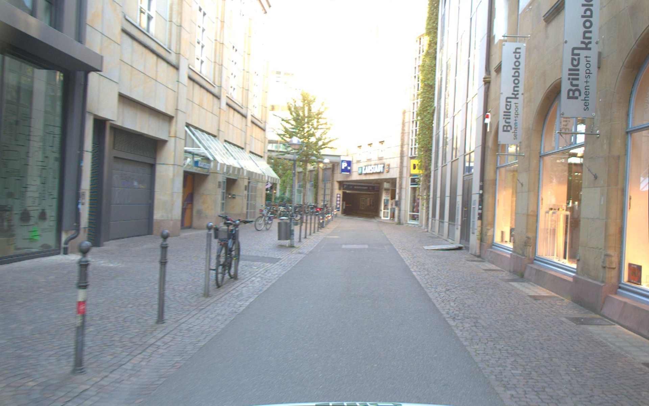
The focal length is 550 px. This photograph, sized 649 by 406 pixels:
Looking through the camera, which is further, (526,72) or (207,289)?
(526,72)

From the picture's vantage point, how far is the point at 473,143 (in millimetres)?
18090

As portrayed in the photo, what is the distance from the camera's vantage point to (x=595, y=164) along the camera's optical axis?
840 centimetres

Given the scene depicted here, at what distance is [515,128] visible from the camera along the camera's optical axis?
39.3 feet

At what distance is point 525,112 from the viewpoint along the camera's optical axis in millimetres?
12279

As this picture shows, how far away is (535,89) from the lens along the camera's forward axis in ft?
38.4

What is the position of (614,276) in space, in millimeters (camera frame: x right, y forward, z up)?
(4008, 7675, -1031)

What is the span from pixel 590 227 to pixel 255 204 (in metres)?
26.3

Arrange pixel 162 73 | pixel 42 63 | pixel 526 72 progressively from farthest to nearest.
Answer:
pixel 162 73
pixel 526 72
pixel 42 63

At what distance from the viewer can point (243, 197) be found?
95.1 feet

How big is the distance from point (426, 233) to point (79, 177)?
720 inches

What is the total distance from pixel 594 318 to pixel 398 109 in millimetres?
33622

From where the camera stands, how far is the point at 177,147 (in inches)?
731

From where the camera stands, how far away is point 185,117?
19091mm

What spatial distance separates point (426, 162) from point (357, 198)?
31983mm

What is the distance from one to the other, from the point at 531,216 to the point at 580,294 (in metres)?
3.10

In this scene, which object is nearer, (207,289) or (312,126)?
(207,289)

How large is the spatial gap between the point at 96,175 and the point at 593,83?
37.2 feet

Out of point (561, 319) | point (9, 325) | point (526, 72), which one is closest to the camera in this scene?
point (9, 325)

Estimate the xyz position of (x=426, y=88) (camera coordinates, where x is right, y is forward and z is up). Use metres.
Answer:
(5.26, 29.59, 5.73)

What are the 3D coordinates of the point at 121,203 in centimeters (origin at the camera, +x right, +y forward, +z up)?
(-620, 1625, -9)

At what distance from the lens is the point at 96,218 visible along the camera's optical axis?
13877mm

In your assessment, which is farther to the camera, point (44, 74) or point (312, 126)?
point (312, 126)
